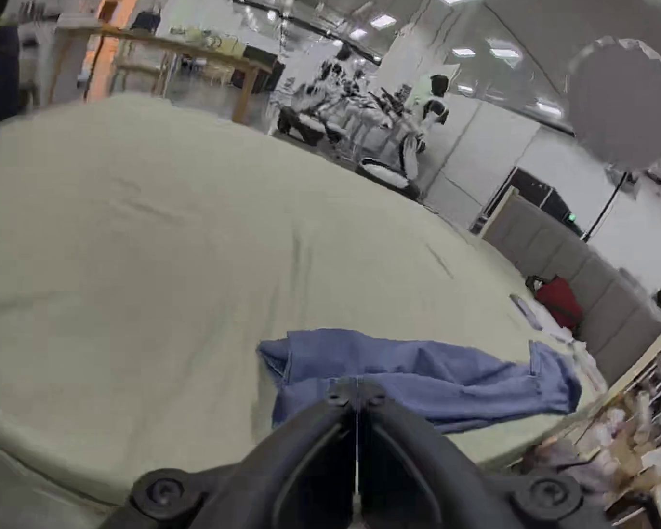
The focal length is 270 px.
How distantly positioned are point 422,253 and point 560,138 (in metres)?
8.281

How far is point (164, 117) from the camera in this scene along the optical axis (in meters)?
0.697

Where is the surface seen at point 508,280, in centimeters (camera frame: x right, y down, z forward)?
(72.5, 6.9, 95.7)

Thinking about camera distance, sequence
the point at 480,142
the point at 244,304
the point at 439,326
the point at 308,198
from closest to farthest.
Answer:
the point at 244,304 < the point at 439,326 < the point at 308,198 < the point at 480,142

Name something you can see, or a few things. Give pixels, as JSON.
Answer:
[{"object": "shirt", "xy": [424, 380]}]

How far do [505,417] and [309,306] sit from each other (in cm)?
31.1

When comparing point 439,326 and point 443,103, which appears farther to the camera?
point 443,103

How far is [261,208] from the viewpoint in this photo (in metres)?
0.483

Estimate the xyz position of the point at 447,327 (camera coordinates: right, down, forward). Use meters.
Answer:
(0.203, 0.112, 0.441)

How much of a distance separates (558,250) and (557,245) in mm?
26

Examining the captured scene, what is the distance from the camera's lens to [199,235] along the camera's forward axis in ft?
1.106

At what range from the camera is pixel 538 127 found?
2.194 meters

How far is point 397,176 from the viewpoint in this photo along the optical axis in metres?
2.687

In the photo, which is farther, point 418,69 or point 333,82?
point 418,69

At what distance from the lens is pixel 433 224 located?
3.527 ft

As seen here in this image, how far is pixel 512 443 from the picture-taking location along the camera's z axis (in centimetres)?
25.8

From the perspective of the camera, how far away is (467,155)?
3.064 m

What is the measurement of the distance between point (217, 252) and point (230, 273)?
40mm
